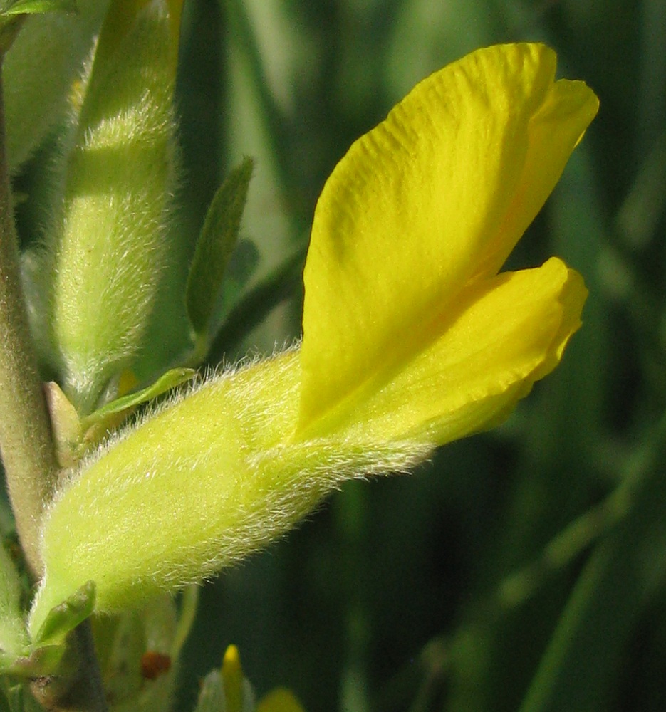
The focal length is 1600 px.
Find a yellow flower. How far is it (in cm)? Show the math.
Pixel: (360, 339)
Opposite edges: (35, 634), (590, 91)
Span in the image = √((590 - 35)² + (634 - 91)²) = 776 px
True span ≈ 2.9 cm
Distance = focal length × true span / span in the image = 1600 × 2.9 / 776 = 6.0 cm
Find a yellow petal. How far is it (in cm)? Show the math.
Pixel: (428, 209)
Opposite edges: (300, 420), (548, 50)
Span in the image = √((548 - 300)² + (420 - 50)²) = 445 px
True span ≈ 1.6 cm
Distance = focal length × true span / span in the image = 1600 × 1.6 / 445 = 5.8 cm
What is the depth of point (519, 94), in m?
0.058
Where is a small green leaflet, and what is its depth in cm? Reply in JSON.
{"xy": [216, 246], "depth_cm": 6.4}
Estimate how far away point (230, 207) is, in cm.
6.4
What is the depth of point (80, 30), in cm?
6.8
